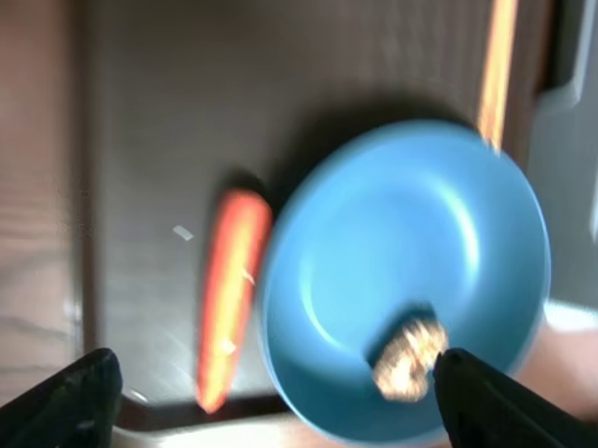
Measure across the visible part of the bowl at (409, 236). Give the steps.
Actual size ≈ 19.7 cm
Edges: (281, 393), (519, 171)
Size in the image = √((519 - 281)² + (393 - 171)²) = 325 px
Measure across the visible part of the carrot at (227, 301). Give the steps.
Actual size ≈ 2.8 cm
Edges: (204, 296), (250, 307)
Size in the image = √((250 - 204)² + (307 - 296)²) = 47 px
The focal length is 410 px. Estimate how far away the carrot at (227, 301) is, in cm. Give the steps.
Distance from the camera = focal length × actual size / size in the image = 410 × 2.8 / 47 = 24.4 cm
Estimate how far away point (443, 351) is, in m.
0.297
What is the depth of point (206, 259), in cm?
25.6
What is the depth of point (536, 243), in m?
0.272
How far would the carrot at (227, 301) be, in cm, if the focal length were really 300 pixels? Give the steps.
Distance from the camera = focal length × actual size / size in the image = 300 × 2.8 / 47 = 17.9 cm
